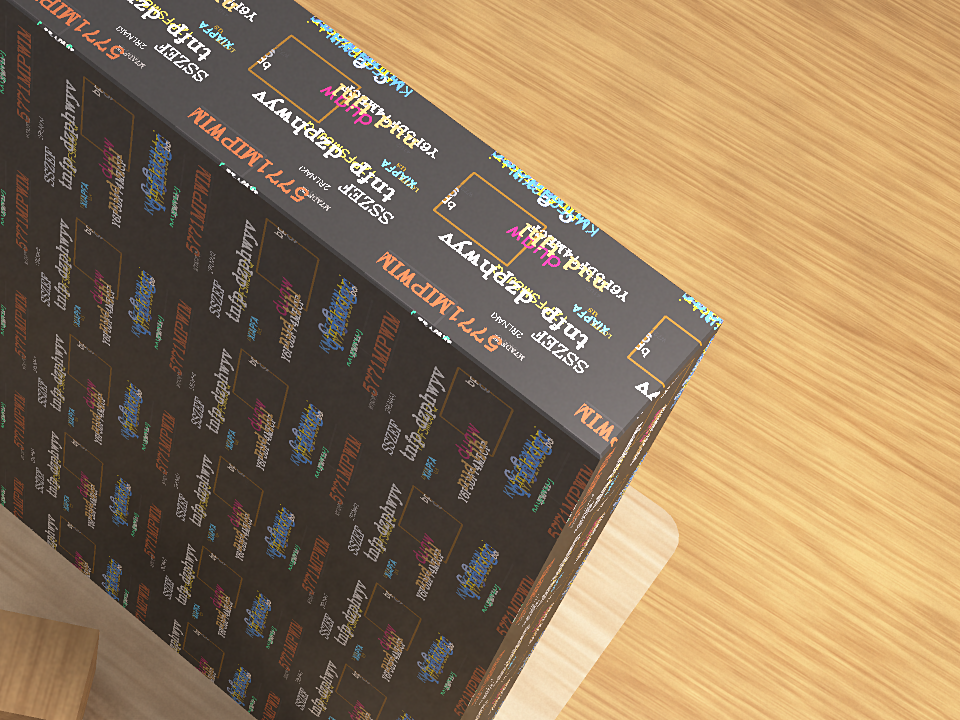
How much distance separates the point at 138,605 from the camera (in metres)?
0.73

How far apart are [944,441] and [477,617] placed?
1.224 feet

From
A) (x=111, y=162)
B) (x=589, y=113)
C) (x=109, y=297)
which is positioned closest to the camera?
(x=111, y=162)

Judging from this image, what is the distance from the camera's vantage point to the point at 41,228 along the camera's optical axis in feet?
1.92

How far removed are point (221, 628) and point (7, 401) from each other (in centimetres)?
11.3

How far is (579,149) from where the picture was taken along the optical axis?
91.9 centimetres

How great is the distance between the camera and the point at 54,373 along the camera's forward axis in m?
0.65

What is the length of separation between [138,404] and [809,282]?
0.39m

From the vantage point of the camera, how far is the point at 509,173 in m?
0.52

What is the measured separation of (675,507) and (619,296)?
0.34 meters

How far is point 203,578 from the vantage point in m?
0.68

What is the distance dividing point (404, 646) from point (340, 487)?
70mm

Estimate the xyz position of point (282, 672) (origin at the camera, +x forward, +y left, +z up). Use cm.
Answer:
(68.8, 7.1, -11.2)

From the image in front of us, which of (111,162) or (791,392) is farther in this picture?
(791,392)

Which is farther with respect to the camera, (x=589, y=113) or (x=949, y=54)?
(x=949, y=54)

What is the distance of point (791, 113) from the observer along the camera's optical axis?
0.96m

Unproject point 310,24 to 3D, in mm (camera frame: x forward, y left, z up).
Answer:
(529, 47, 93)

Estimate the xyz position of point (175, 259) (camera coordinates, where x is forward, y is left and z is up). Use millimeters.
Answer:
(545, 87, 29)

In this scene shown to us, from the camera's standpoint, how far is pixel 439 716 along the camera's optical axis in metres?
0.63

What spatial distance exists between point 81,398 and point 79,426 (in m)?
0.02

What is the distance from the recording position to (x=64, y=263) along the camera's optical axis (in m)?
0.59

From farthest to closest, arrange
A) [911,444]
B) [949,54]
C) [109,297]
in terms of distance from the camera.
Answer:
[949,54], [911,444], [109,297]
